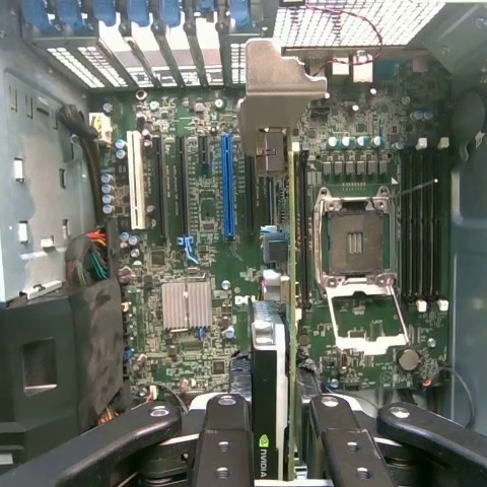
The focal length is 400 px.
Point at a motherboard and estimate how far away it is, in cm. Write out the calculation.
Pixel: (204, 222)
Edges: (120, 255), (447, 218)
Span in pixels = √((447 − 120)² + (255 − 218)²) = 329 px
Actual span ≈ 30.7 cm
Distance from the camera = focal length × actual span ÷ span in pixels = 400 × 30.7 ÷ 329 = 37.3 cm
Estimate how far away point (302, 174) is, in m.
0.363
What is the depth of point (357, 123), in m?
0.365
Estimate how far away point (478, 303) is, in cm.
33.6
